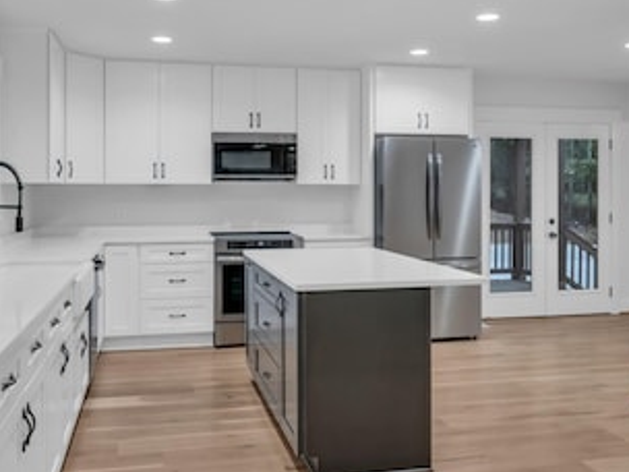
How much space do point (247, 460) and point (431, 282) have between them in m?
1.23

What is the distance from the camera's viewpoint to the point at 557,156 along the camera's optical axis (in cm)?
693

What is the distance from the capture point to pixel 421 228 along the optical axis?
238 inches

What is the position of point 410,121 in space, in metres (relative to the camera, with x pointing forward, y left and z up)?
(6.09, -0.83, 1.00)

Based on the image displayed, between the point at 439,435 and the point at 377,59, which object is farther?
the point at 377,59

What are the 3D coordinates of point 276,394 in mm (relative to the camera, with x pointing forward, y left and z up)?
(3817, 200, -831)

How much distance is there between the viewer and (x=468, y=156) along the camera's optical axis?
6107mm

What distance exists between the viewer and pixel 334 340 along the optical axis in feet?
10.3

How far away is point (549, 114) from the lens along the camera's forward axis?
271 inches

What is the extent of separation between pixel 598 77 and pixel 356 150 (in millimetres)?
2556

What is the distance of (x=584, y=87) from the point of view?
7.00 meters

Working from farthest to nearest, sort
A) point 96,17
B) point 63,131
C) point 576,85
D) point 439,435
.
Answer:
point 576,85 > point 63,131 > point 96,17 > point 439,435

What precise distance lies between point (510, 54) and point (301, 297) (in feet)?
11.4

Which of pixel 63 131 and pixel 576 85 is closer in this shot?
pixel 63 131

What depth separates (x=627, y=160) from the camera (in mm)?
7084

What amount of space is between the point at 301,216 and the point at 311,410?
3621 millimetres

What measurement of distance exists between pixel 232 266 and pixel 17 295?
10.5ft

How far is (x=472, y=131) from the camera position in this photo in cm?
640

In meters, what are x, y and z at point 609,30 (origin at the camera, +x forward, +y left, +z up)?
(4.72, -2.00, 1.40)

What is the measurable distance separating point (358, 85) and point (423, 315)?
354cm

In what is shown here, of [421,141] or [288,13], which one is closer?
[288,13]

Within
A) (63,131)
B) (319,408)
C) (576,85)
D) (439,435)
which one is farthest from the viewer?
(576,85)

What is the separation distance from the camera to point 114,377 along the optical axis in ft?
16.1
